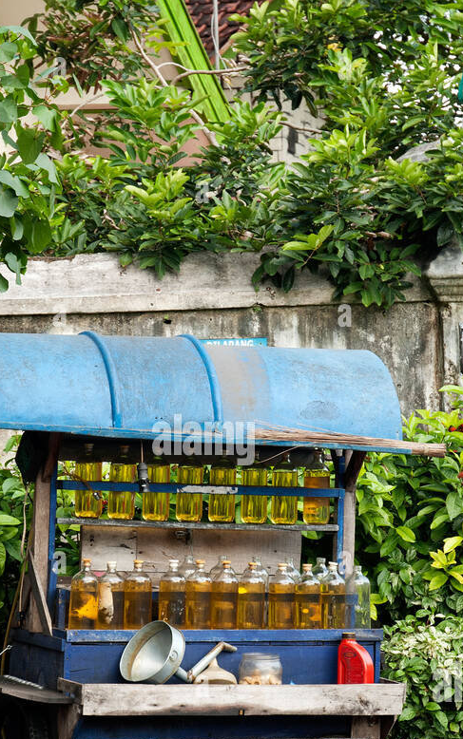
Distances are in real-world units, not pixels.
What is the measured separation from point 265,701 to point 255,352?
1.49 meters

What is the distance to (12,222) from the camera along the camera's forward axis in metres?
5.43

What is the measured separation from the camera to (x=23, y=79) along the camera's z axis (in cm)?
509

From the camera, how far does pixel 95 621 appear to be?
5036 millimetres

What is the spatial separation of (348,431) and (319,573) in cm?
64

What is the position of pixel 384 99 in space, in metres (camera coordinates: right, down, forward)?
(1.04, -1.83, 8.87)

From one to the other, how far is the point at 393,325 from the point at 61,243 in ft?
7.11

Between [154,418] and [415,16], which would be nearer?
[154,418]

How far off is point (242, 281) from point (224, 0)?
7.81m

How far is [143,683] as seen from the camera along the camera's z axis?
4.76 meters

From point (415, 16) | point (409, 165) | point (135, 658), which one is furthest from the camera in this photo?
point (415, 16)

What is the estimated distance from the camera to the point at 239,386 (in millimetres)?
5244

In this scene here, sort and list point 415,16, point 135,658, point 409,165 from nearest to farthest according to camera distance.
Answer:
point 135,658
point 409,165
point 415,16

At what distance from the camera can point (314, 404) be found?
5.32m

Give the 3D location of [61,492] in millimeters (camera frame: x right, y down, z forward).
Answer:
(-961, 693, 7131)

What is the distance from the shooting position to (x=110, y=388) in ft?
16.5

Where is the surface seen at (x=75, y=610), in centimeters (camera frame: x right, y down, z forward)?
(-63, 97, 505)

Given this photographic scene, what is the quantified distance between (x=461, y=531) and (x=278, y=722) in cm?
203

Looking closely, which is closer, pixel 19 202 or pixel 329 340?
pixel 19 202

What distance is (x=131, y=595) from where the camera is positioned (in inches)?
202

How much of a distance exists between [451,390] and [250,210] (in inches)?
69.1

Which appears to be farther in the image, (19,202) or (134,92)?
(134,92)

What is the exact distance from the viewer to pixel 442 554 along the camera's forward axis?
6536 mm
